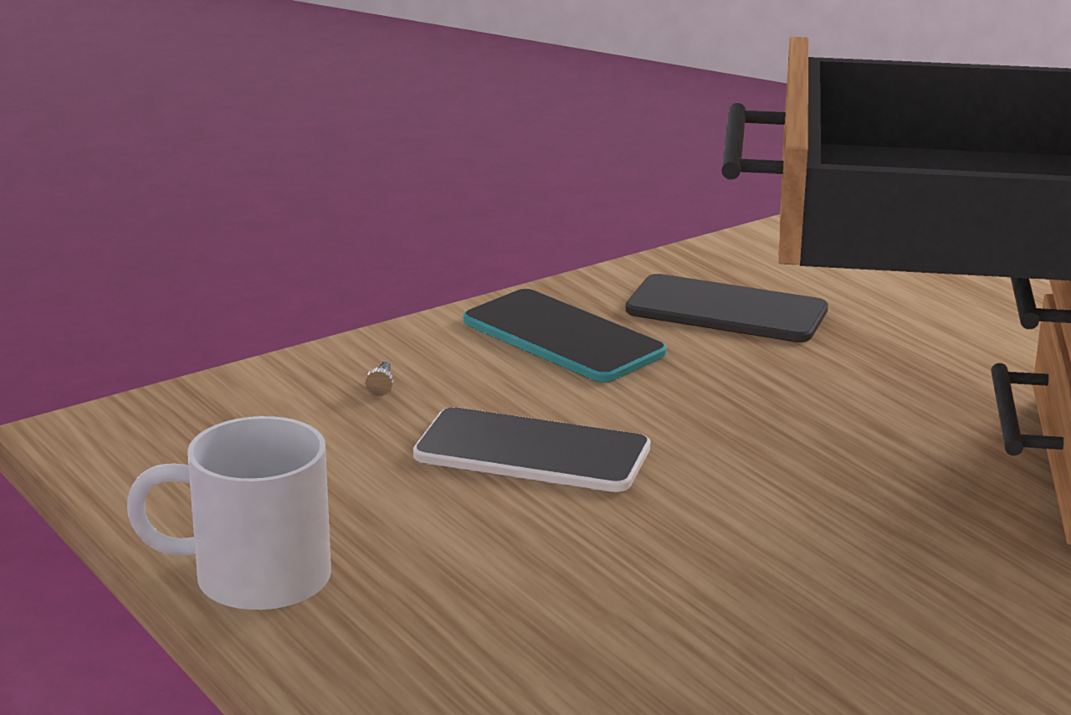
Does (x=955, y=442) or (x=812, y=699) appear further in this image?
(x=955, y=442)

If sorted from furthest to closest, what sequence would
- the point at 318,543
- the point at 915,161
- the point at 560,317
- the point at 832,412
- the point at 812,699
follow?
the point at 560,317 > the point at 832,412 > the point at 915,161 > the point at 318,543 > the point at 812,699

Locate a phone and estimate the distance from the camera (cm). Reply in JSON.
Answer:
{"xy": [565, 335], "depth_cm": 144.8}

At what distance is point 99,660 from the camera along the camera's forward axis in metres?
2.40

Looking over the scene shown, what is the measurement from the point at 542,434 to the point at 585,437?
0.03 m

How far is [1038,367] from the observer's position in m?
1.34

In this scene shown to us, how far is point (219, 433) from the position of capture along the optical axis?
116.0 centimetres

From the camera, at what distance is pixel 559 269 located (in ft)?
11.40

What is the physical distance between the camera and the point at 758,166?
3.820 ft

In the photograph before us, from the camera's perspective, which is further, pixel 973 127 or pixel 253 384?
pixel 253 384

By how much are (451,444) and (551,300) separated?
236mm

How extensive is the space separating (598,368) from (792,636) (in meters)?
0.34

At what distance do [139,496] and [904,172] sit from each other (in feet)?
1.52

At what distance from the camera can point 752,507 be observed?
124.3 cm

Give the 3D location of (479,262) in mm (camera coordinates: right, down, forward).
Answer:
(-98, -165, 3499)

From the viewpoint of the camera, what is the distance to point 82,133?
4088 millimetres

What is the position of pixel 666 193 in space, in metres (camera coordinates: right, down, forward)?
(0.248, -0.310, 3.803)

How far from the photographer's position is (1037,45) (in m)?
4.11
